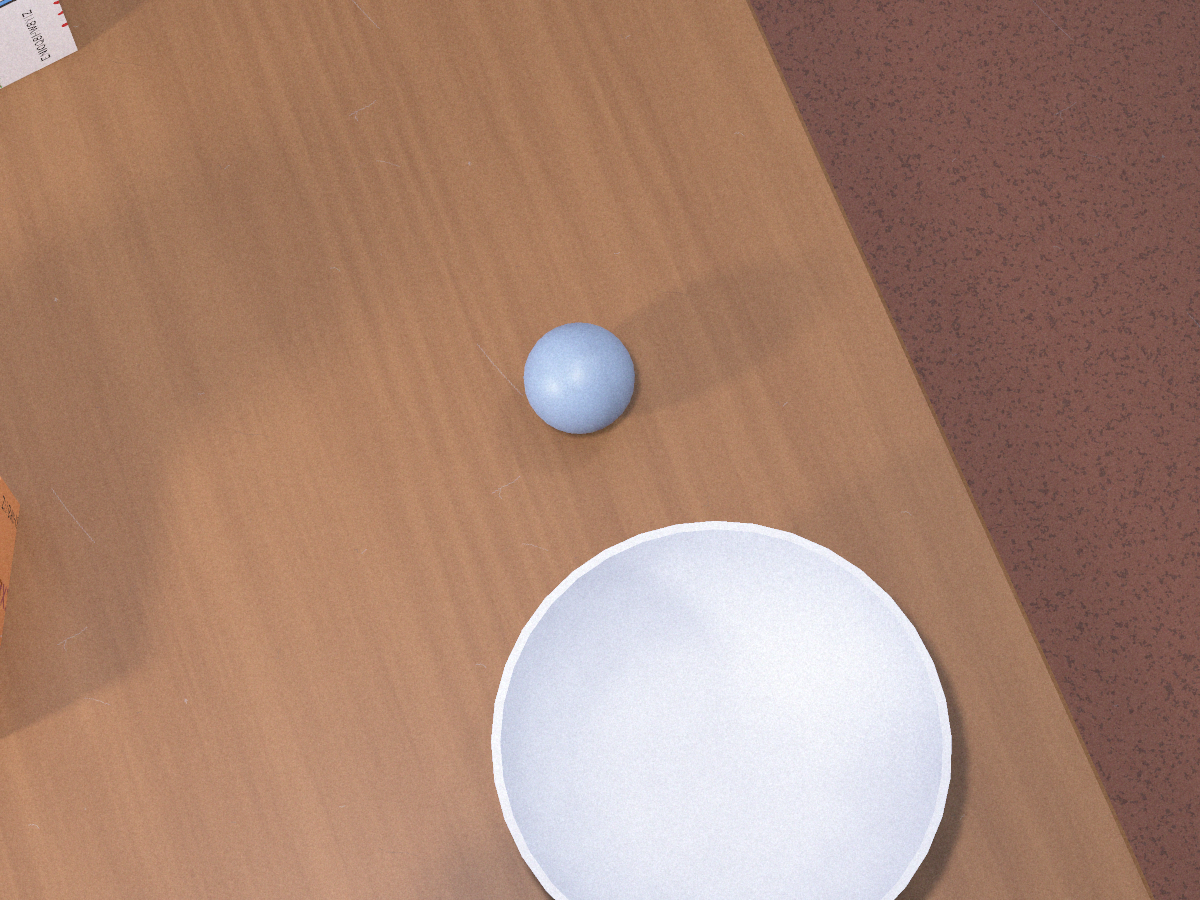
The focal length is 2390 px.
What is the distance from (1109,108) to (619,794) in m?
1.185

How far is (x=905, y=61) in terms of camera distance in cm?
188.2

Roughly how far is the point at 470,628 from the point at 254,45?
0.249 m

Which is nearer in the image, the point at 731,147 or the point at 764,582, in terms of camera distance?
the point at 764,582

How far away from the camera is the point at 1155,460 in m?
1.771

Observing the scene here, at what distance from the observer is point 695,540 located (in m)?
0.816

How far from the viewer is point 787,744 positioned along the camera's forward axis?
82.7 centimetres

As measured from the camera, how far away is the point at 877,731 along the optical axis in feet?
2.680

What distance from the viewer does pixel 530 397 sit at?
0.849 m

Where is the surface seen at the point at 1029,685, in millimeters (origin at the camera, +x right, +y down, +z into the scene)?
(151, 83, 840)

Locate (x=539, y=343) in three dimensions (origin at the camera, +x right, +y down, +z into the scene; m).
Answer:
(-0.021, -0.038, 0.849)

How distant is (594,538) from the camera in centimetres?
85.6

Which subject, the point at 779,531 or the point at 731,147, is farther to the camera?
the point at 731,147

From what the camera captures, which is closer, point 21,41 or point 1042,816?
point 1042,816

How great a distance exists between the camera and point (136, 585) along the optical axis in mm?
848

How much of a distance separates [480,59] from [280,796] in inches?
11.59

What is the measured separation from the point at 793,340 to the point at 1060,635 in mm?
897
